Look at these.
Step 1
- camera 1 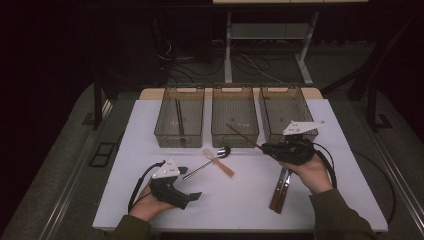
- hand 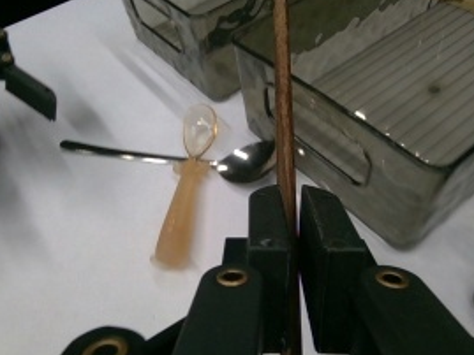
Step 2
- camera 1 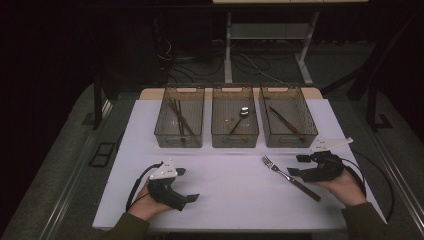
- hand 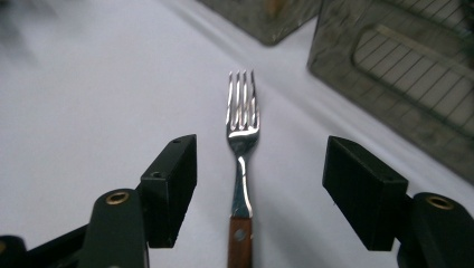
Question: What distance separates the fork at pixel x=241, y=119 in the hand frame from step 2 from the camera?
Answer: I'd estimate 7.3 in.

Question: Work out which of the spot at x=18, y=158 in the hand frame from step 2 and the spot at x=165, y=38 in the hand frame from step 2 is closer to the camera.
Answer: That would be the spot at x=18, y=158 in the hand frame from step 2.

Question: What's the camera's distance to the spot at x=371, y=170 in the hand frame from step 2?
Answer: Estimated at 2.8 in.

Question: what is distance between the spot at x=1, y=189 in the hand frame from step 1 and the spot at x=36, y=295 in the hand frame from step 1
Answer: Just about 4.2 in.

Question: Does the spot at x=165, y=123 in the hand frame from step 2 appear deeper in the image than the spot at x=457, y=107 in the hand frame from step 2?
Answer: Yes.

